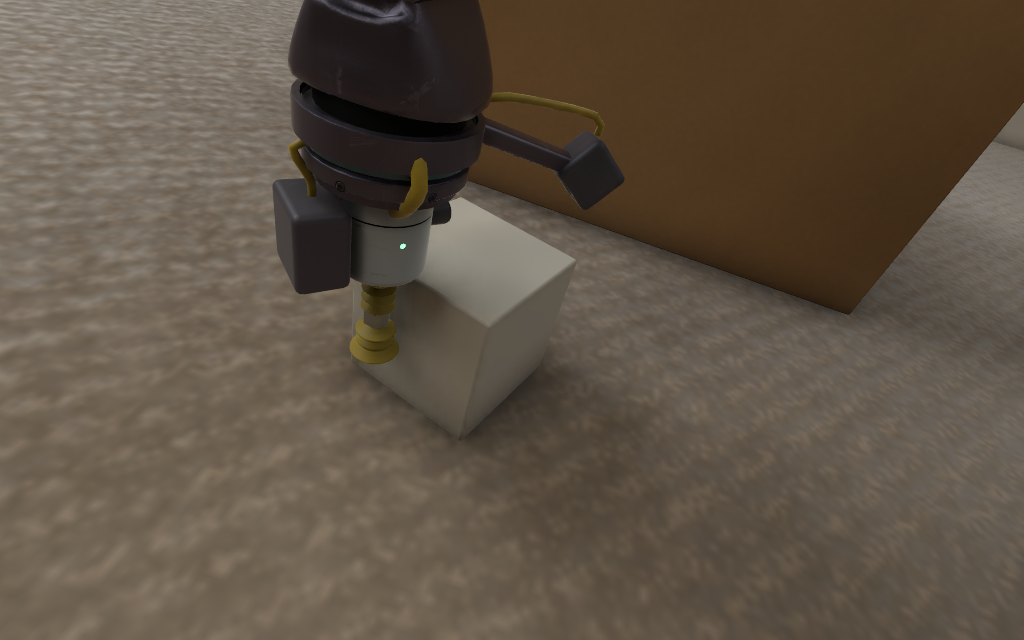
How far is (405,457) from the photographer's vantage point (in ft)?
0.913

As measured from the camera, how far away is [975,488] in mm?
360

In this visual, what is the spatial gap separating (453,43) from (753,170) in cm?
39.0

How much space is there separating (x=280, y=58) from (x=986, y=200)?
129.1 cm

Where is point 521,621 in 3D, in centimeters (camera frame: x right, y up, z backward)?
(0.4, -13.4, -22.8)

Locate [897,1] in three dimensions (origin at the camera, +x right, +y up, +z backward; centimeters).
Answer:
(28.1, 23.2, -37.2)

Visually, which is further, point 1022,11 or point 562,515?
point 1022,11

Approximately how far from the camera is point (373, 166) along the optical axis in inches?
6.62

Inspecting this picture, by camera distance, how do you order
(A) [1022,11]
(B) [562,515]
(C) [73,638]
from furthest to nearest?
(A) [1022,11], (B) [562,515], (C) [73,638]

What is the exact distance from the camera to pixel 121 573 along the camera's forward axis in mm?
208

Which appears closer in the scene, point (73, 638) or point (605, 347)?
point (73, 638)

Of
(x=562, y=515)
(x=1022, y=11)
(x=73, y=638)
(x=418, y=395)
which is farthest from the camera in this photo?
(x=1022, y=11)

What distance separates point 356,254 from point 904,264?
717mm

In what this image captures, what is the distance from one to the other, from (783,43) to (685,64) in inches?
2.91

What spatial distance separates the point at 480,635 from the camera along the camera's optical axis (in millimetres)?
220

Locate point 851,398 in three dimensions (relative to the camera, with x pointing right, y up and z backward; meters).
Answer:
(0.271, -0.063, -0.408)

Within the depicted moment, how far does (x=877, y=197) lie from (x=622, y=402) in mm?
310

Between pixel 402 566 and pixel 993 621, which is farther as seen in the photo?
pixel 993 621

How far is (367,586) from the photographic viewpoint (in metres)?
0.225

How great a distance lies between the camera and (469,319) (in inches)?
9.58

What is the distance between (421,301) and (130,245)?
24.9 cm

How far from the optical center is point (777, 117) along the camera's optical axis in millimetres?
436

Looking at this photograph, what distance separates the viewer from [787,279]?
1.677 ft
